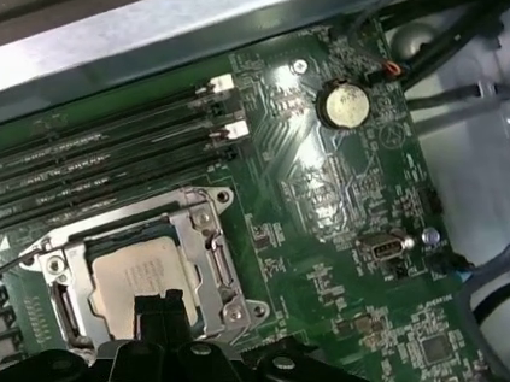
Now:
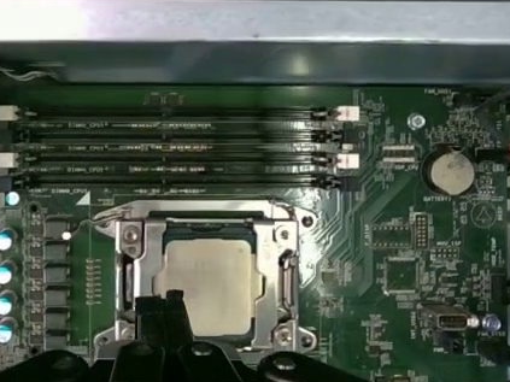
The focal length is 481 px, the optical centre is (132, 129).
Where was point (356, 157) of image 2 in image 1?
[242, 123]
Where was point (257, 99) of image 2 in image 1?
[138, 95]
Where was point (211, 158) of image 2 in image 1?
[111, 166]
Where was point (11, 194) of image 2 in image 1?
out of view
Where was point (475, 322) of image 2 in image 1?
[410, 242]
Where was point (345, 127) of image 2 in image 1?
[223, 97]
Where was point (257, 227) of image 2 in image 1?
[173, 219]
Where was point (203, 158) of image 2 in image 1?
[103, 169]
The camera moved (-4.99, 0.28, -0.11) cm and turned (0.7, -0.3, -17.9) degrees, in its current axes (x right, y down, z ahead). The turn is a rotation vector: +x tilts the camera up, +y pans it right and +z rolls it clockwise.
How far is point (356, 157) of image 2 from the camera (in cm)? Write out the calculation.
Match in image 1: (242, 123)
Lens distortion: small
With the camera's turn undone = (242, 123) rotated by (-0.7, 0.3, 17.9) degrees = (240, 163)
Parallax in x = 240 - 356 = -116 px
Pixels from centre = 240 - 132 = 108 px
Depth = (focal length · move right - pixels from centre · move ahead) / parallax = (481 · (-4.99) - 108 · (-0.11)) / (-116) = (-2400.19 - (-11.88)) / (-116) = -2388.31 / (-116) = 20.6 cm
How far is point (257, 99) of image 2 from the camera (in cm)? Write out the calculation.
Match in image 1: (138, 95)
Lens distortion: small
With the camera's turn undone = (138, 95) rotated by (-0.7, 0.3, 17.9) degrees = (150, 105)
Parallax in x = 150 - 257 = -107 px
Pixels from centre = 150 - 132 = 18 px
Depth = (focal length · move right - pixels from centre · move ahead) / parallax = (481 · (-4.99) - 18 · (-0.11)) / (-107) = (-2400.19 - (-1.98)) / (-107) = -2398.21 / (-107) = 22.4 cm
